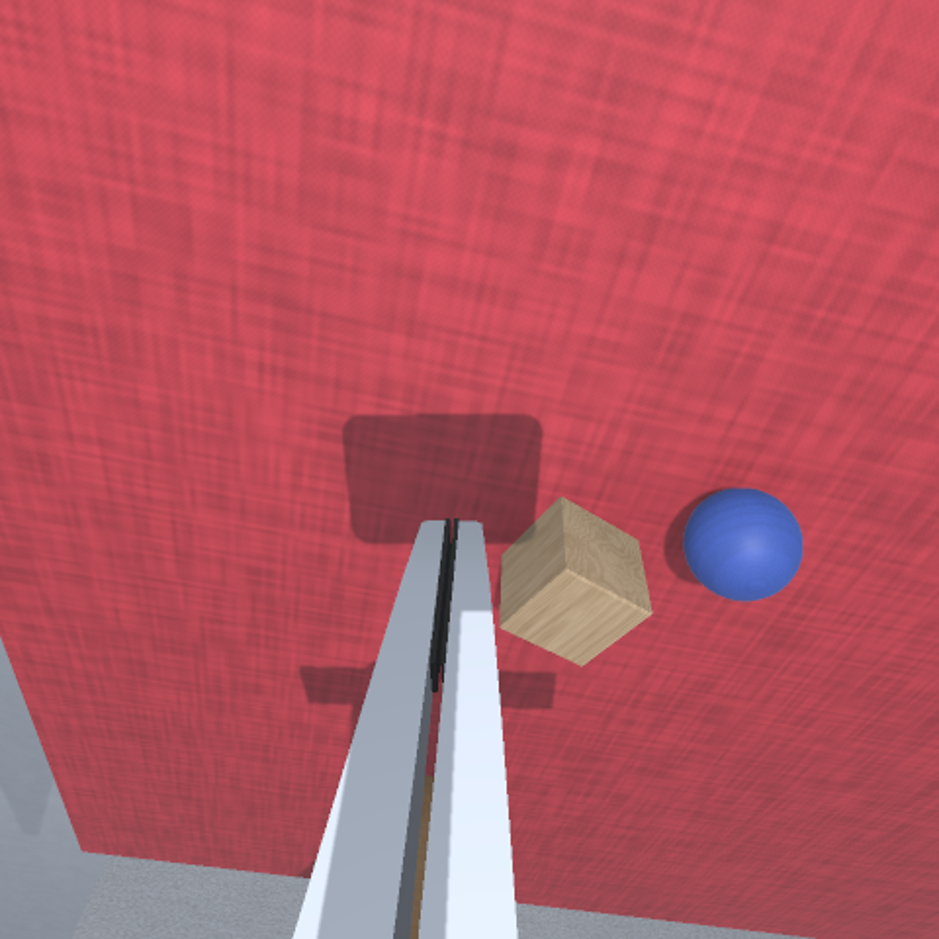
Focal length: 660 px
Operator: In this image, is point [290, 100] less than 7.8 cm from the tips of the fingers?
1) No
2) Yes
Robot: 1) No
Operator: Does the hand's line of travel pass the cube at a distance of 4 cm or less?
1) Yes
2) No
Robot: 2) No
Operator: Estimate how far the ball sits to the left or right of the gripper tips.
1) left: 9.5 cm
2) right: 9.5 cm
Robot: 2) right: 9.5 cm
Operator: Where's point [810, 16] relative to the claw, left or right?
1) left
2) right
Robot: 2) right
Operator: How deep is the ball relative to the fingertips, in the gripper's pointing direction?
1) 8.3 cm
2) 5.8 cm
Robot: 2) 5.8 cm
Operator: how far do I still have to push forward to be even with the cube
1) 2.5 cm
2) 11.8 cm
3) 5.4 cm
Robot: 3) 5.4 cm
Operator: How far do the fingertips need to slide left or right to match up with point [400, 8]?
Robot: left: 1.6 cm
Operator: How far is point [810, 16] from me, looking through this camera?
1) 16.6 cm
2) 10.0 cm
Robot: 1) 16.6 cm
